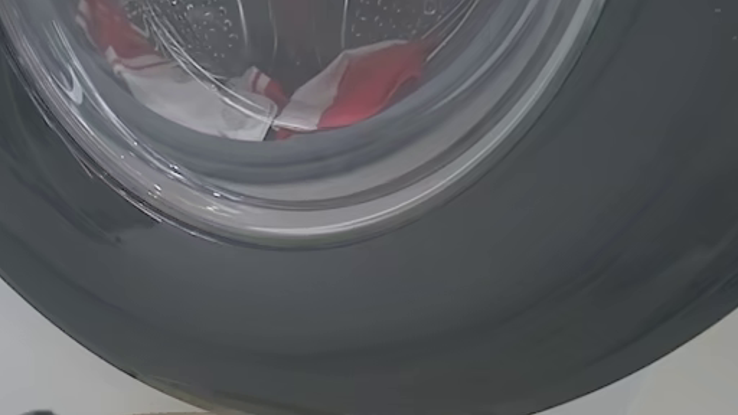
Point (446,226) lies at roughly 15 inches from the camera.
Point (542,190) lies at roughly 14 inches from the camera.
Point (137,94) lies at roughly 16 inches from the camera.
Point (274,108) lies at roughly 17 inches from the camera.
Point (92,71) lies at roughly 15 inches from the camera.
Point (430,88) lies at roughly 16 inches from the camera.
